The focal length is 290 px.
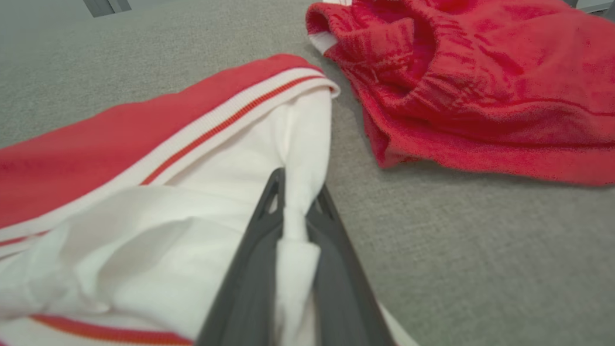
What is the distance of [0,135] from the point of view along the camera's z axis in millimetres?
150

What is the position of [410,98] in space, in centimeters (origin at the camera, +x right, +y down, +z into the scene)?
(3.8, -2.8, 10.7)

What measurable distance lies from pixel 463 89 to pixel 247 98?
85mm

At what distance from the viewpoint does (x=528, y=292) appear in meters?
0.096

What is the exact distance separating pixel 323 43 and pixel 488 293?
145mm

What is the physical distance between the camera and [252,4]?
23.3 centimetres

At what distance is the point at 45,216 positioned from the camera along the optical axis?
10.4cm

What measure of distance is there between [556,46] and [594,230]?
0.239 ft

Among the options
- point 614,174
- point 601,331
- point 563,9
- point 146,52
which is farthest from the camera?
point 146,52

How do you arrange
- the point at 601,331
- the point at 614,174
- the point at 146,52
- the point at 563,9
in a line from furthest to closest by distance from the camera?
the point at 146,52
the point at 563,9
the point at 614,174
the point at 601,331

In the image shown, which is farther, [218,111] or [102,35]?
[102,35]

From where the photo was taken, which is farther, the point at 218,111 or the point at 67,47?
the point at 67,47

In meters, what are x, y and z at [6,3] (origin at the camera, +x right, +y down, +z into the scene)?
(-0.514, -0.289, 0.438)

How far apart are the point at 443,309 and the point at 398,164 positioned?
57 mm

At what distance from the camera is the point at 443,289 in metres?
0.098

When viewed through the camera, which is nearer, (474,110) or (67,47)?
(474,110)

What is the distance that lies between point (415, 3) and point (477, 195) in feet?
0.291

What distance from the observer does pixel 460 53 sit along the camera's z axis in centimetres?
10.2

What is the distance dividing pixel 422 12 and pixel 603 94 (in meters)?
0.076

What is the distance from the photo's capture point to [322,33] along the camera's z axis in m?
0.170

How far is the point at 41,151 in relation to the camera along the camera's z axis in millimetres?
119

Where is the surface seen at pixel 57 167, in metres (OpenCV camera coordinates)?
(-0.106, -0.002, 0.117)

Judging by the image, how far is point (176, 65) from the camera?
17.8cm
